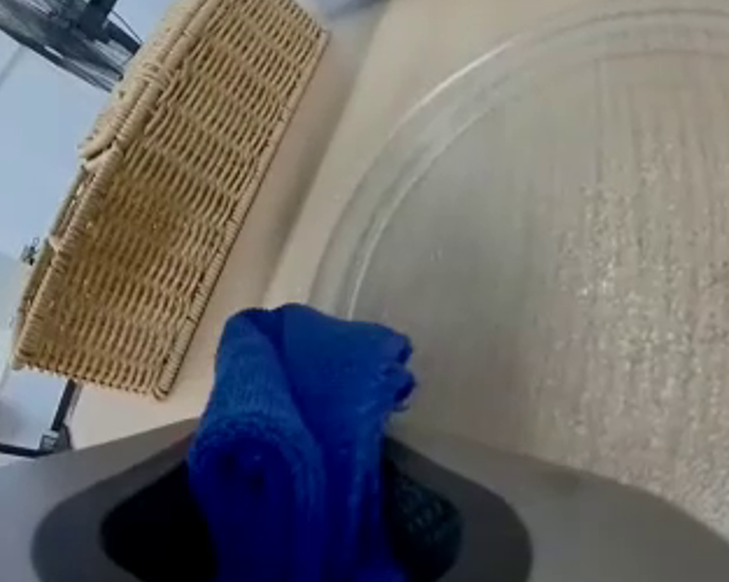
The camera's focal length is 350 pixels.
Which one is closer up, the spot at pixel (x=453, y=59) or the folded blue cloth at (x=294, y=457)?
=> folded blue cloth at (x=294, y=457)
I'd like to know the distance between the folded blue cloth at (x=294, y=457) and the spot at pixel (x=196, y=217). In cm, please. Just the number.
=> 16
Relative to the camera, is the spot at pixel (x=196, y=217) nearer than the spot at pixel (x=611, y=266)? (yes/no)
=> No.
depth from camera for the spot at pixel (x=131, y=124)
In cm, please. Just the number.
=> 14
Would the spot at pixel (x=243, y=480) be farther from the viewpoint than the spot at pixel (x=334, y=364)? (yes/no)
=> No.
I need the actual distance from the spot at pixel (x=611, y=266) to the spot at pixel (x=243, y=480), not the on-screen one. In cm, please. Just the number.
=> 11
